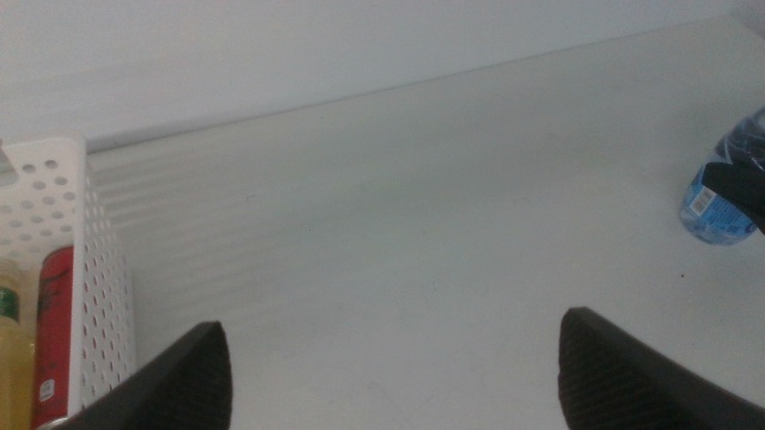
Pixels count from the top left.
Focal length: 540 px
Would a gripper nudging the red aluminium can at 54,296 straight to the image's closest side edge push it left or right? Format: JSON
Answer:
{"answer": "left"}
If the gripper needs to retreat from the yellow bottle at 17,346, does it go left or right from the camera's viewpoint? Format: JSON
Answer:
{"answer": "right"}
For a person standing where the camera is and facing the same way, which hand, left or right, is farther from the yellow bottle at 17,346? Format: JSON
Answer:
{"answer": "right"}
